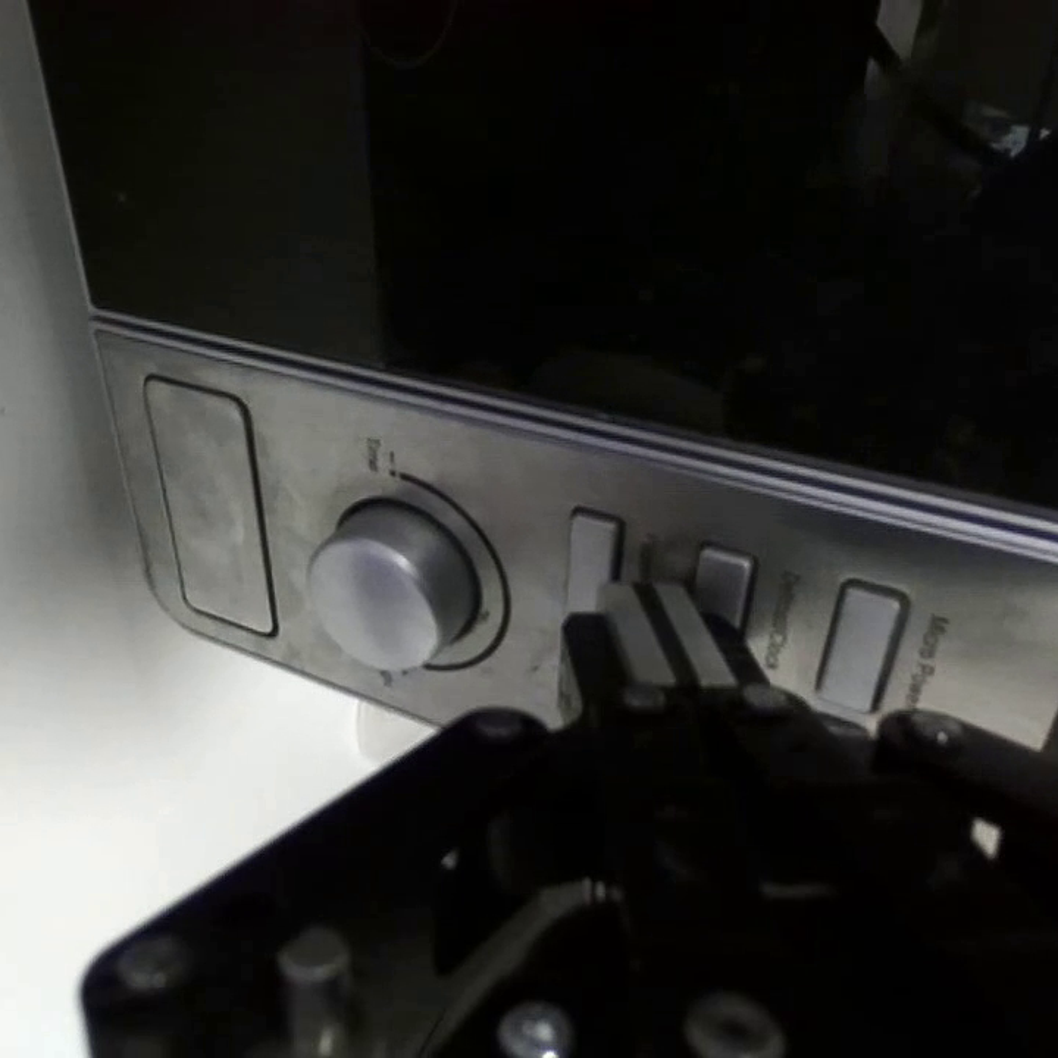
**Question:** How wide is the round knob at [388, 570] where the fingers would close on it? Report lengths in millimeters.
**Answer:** ~27 mm

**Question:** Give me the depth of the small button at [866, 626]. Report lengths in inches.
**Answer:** ~6.0 in

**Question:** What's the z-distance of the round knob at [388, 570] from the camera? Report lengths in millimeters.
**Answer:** ~185 mm

